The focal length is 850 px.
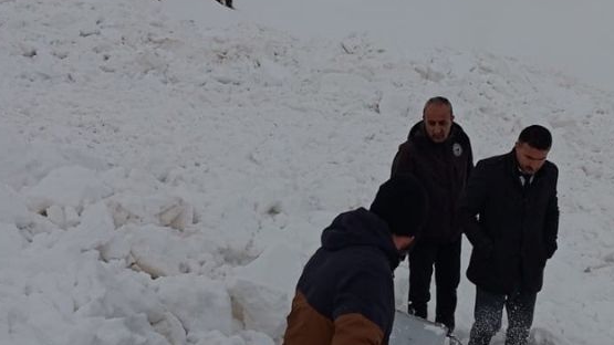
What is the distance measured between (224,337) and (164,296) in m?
0.43

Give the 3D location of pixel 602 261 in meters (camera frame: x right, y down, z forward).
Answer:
(2.78, 0.84, 7.74)

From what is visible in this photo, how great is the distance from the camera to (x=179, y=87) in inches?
361

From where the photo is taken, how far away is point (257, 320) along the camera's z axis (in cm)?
509

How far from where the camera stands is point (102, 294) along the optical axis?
441 centimetres

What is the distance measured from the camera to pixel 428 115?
213 inches

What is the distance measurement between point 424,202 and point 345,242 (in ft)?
1.16

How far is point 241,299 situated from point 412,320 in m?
1.32

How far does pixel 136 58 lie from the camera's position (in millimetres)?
9431

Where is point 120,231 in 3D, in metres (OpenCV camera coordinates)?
(-1.14, 0.37, 5.50)

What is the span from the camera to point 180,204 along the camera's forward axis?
633 cm

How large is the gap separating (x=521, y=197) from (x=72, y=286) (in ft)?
8.76

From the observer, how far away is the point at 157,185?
6.75 metres

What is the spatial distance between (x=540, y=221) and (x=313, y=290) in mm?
2538

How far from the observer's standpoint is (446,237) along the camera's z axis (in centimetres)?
552

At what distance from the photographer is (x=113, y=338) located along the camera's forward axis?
4.07 metres

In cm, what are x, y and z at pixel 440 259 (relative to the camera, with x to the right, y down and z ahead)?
(90, 59, 570)
